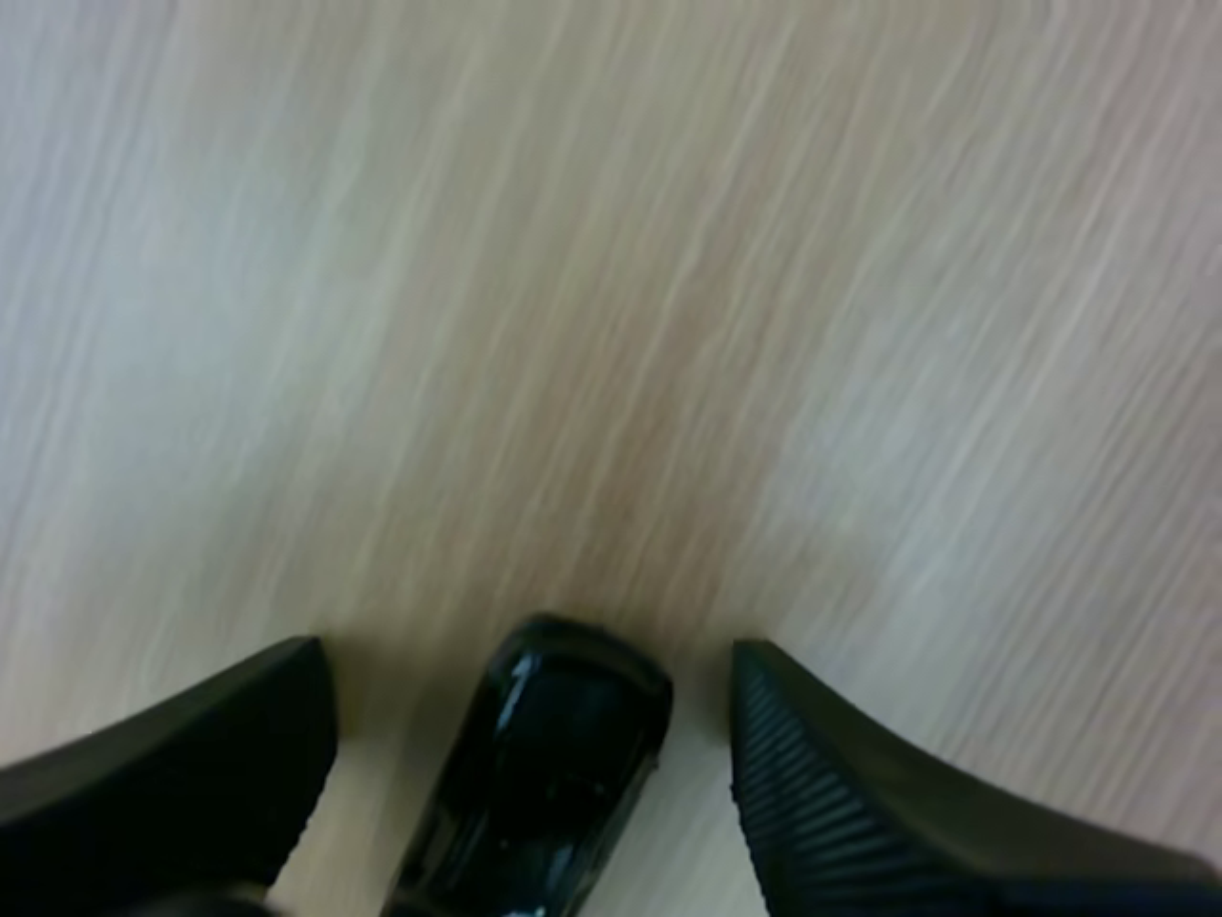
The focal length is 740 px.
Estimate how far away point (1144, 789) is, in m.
0.126
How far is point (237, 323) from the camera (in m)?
0.114
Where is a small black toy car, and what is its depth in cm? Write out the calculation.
Location: (539, 767)
Edges: (451, 754), (624, 830)
Size in the image = √((624 − 451)² + (830 − 754)²) = 189 px
Actual size ≈ 2.8 cm
Depth = focal length × actual size / size in the image = 740 × 2.8 / 189 = 11.0 cm
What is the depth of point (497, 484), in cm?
11.8
